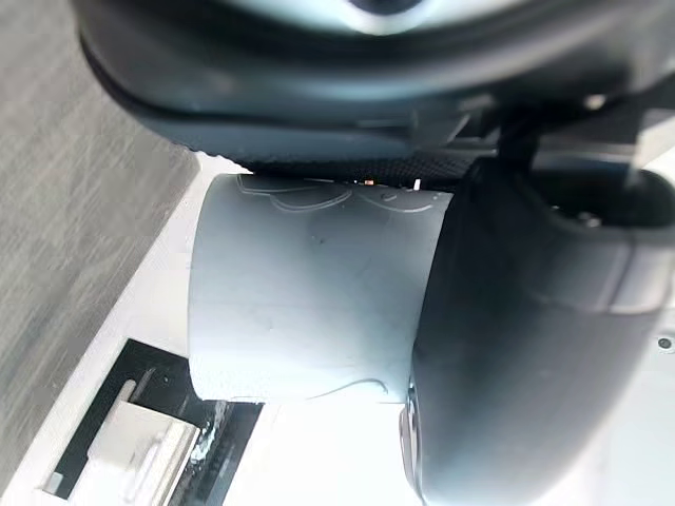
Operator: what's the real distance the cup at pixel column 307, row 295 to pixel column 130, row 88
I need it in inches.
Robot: Approx. 1.9 in
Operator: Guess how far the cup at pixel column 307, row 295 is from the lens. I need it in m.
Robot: Approx. 0.074 m
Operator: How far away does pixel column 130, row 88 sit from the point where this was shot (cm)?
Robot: Approx. 5.0 cm
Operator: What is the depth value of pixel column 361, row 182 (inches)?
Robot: Approx. 3.4 in
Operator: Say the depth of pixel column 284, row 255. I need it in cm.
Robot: Approx. 7.5 cm
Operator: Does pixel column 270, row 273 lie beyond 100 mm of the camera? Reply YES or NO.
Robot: NO
